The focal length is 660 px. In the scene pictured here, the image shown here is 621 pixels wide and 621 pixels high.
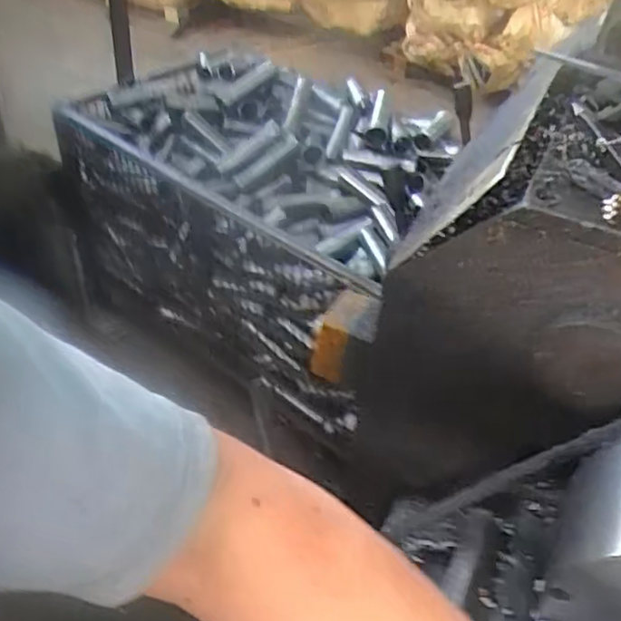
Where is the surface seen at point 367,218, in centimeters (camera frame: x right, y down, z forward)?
(12.5, -20.2, 144.3)

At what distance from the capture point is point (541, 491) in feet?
2.16

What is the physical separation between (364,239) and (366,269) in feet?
0.27

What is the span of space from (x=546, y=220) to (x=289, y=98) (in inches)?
49.39

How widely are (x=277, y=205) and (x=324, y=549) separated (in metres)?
1.26

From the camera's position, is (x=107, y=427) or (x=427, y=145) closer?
(x=107, y=427)

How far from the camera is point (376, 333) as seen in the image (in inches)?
25.65

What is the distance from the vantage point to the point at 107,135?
61.16 inches

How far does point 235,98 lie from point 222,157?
0.599 feet

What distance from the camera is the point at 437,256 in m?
0.55

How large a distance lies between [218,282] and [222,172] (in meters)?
0.29

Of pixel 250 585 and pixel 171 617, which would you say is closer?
pixel 250 585

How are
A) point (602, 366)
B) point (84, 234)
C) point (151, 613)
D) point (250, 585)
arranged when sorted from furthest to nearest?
point (84, 234) > point (151, 613) > point (602, 366) > point (250, 585)

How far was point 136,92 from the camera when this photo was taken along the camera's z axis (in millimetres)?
1705

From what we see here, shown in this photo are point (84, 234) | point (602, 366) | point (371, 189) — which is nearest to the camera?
point (602, 366)

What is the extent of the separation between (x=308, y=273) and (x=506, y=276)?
0.84 meters

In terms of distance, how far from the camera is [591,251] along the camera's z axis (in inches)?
19.12

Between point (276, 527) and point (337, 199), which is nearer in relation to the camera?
point (276, 527)

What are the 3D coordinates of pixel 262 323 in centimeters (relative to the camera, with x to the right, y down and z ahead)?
(-10.8, 2.8, 148.8)

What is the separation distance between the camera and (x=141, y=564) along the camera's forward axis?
278mm

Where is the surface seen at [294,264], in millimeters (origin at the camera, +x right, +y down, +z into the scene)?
(-34, -96, 1362)

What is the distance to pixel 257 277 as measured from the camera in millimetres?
1439

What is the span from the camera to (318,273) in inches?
52.13
